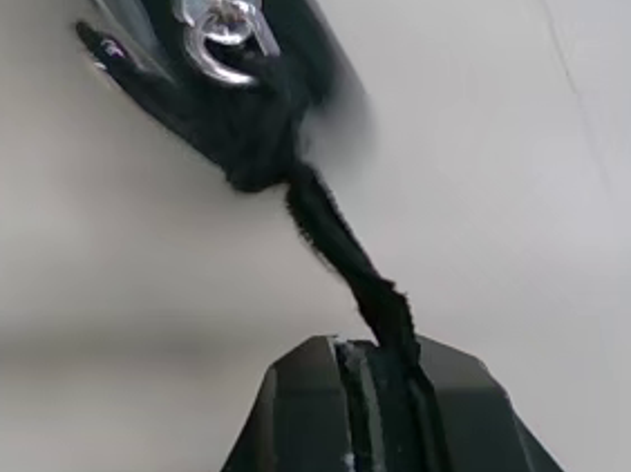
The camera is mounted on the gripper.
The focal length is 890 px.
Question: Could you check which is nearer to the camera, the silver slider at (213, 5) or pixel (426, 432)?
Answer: pixel (426, 432)

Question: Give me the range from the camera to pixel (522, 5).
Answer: approx. 30.8 centimeters

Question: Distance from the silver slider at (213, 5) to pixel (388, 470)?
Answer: approx. 11.9 centimeters

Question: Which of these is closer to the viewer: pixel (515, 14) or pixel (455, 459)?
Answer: pixel (455, 459)

